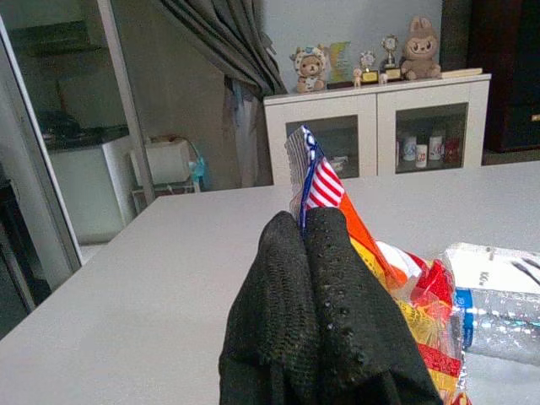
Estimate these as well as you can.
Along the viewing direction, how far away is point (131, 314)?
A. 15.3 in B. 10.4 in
A.
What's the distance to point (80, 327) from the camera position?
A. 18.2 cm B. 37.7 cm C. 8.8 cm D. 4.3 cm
B.
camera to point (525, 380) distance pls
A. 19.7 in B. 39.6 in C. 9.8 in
C.
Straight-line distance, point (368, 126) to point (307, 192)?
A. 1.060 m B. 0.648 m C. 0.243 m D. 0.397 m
A.
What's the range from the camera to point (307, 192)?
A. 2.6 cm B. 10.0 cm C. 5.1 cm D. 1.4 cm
B.
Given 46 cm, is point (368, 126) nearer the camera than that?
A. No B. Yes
A.
